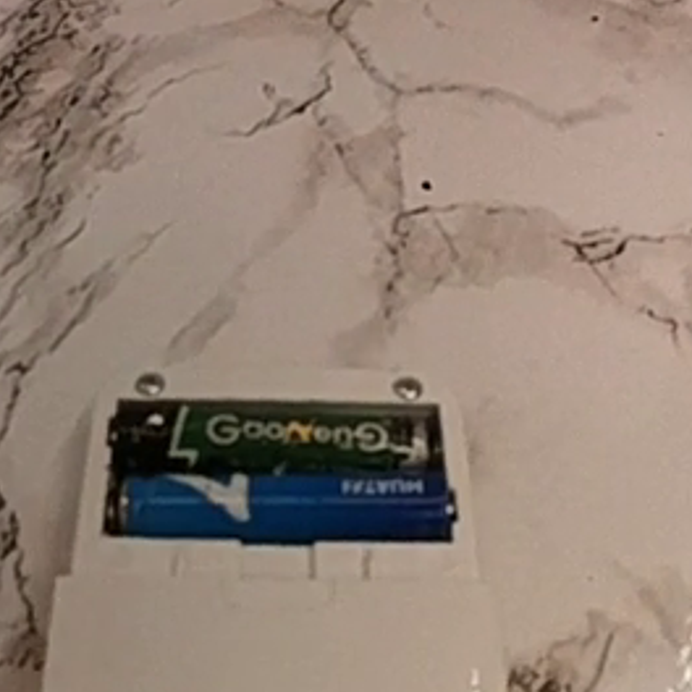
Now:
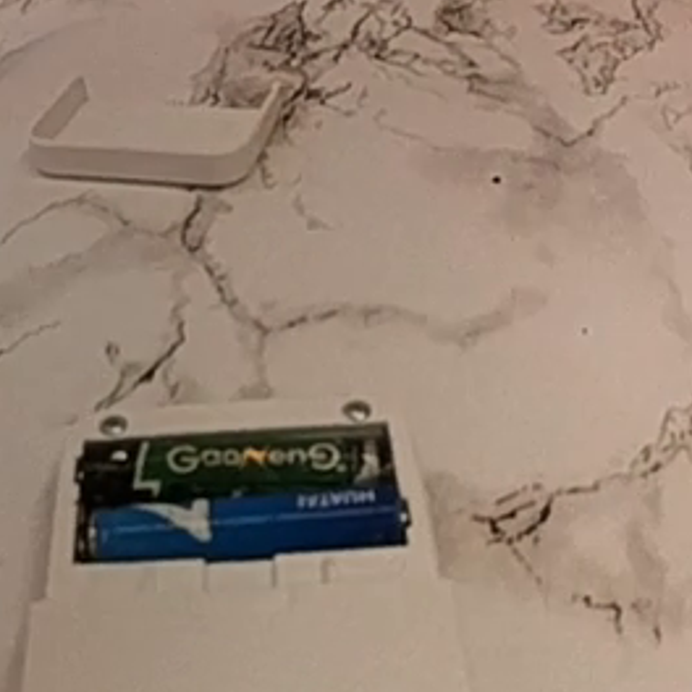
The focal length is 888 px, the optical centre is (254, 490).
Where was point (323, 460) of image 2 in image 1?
moved
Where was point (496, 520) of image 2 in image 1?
[581, 246]
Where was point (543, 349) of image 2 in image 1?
[625, 140]
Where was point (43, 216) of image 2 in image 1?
out of view
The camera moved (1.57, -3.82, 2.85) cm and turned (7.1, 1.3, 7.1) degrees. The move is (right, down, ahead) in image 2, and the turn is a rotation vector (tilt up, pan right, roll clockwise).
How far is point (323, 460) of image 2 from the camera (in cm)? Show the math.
In image 1: it moved, so can't triangulate
Depth by eye: about 13.7 cm
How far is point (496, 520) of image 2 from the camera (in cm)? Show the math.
In image 1: (581, 246)
Lens distortion: too large to triangulate
Depth by eye: about 13.4 cm
